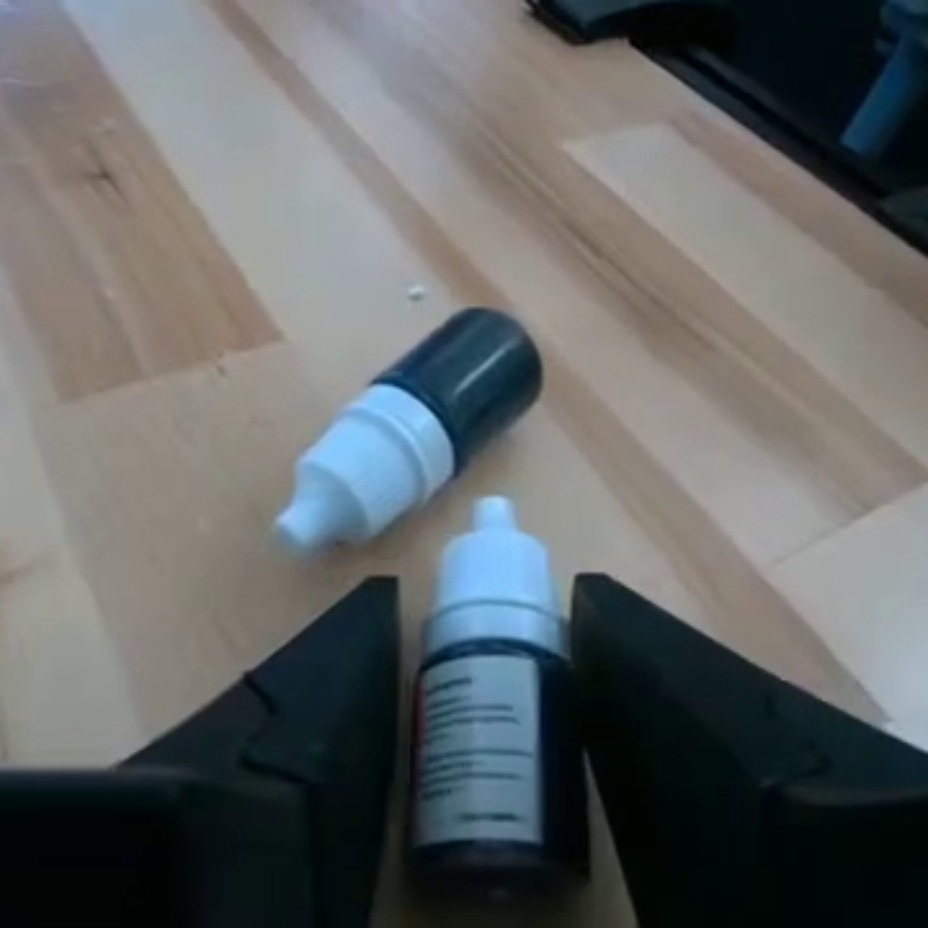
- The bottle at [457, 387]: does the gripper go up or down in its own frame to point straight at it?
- It's up.
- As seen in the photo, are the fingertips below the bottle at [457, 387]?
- Yes.
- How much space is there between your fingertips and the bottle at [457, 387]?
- 3.2 cm from the fingertips.
